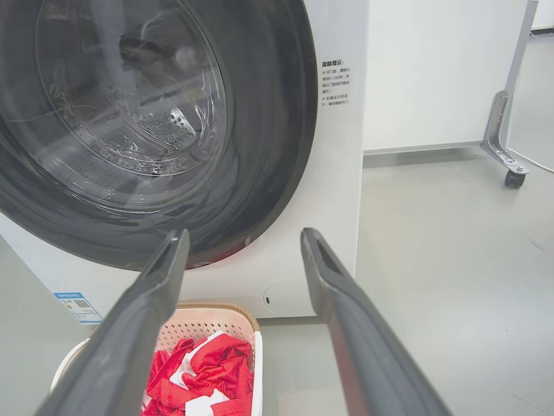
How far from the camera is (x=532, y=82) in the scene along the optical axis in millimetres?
1629

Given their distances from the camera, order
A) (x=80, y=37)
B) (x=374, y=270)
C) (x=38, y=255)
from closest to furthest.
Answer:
1. (x=80, y=37)
2. (x=38, y=255)
3. (x=374, y=270)

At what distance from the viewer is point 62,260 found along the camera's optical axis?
1.556 ft

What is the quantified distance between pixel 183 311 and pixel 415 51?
0.92 meters

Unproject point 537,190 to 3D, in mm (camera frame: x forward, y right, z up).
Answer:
(863, 759, 51)

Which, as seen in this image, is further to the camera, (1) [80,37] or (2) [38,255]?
(2) [38,255]

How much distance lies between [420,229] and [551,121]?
959 millimetres

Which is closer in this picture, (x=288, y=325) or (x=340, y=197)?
(x=340, y=197)

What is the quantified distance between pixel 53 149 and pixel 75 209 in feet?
0.30

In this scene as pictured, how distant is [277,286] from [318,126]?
0.30m

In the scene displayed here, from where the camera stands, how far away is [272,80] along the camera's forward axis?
1.008 feet

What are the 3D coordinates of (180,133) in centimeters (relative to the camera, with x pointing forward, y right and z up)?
(39.7, -13.5, 10.5)

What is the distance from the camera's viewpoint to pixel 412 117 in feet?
3.16

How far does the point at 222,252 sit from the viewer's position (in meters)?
0.42

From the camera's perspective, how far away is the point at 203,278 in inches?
19.78

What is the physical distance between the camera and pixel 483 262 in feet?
2.19

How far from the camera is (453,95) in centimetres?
91.9

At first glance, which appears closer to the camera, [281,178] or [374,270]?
[281,178]

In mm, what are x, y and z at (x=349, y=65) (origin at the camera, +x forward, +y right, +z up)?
(323, 77, 153)

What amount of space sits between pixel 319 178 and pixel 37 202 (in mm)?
415

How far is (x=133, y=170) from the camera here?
16.18 inches

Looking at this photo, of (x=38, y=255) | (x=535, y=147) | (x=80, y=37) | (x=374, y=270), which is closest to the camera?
(x=80, y=37)

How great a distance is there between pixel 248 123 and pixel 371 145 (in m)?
0.78
